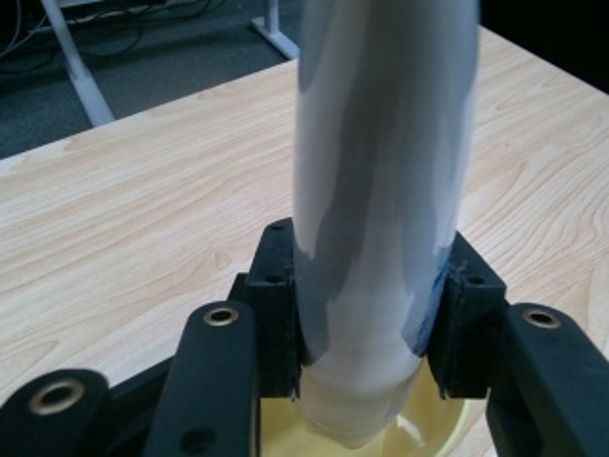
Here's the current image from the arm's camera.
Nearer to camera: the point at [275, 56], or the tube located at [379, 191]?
tube located at [379, 191]
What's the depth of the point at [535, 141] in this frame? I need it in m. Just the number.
0.362
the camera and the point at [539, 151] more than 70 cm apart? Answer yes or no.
No
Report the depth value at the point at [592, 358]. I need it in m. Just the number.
0.060
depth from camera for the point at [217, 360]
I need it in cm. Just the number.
6.2
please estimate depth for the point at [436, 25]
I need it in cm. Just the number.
4.7
